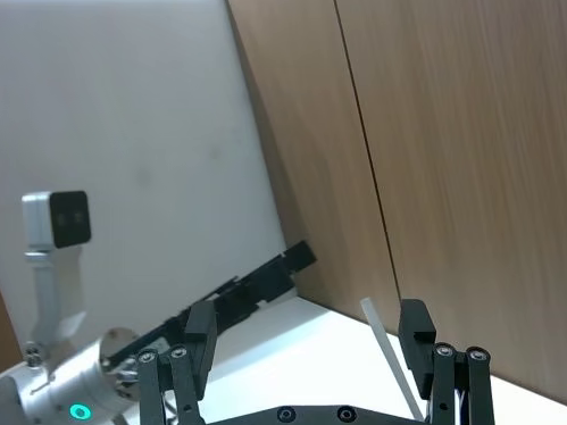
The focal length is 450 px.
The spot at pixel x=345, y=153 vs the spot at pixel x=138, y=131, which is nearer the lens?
the spot at pixel x=345, y=153

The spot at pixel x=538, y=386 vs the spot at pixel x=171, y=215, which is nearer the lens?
the spot at pixel x=538, y=386

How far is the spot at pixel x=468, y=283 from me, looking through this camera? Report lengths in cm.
54.6 cm

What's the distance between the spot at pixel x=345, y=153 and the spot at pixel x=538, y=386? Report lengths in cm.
39.6 cm

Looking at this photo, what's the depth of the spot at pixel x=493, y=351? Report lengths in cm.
54.1 cm

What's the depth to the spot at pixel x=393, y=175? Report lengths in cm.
61.5 cm

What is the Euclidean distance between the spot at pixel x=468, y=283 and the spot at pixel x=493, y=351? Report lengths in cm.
8.8 cm

